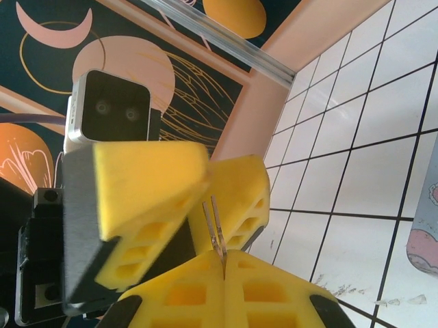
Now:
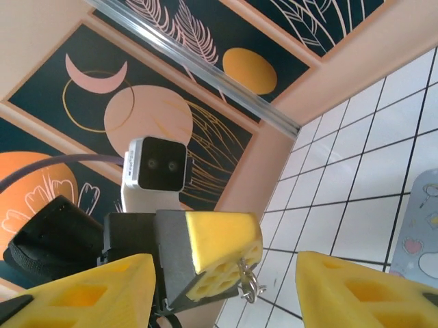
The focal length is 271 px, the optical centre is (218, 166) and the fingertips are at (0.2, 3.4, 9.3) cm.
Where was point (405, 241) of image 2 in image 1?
[433, 190]
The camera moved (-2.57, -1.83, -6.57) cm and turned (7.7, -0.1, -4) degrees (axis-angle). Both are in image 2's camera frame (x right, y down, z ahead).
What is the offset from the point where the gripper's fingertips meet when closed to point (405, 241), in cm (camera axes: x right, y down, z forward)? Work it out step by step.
Match in image 1: (433, 190)
Lens distortion: small
Without the rotation = (433, 190) rotated by (-7.7, 0.1, 4) degrees = (436, 243)
Shift in x = 436 - 405 = 31 px
Pixels from centre = 436 - 218 = 218 px
Depth = (focal length * move right - pixels from centre * move ahead) / shift = (271 * (-2.57) - 218 * (-6.57)) / 31 = (-696.47 - (-1432.26)) / 31 = 735.79 / 31 = 23.7 cm
Right of the camera ~ 16.5 cm
Down from the camera ~ 6.6 cm
From the fingertips = (right, down, depth) - fingertips = (16.5, 6.6, 23.7) - (0.2, 3.4, 9.3) = (16.3, 3.2, 14.4) cm
Between the fingers? no
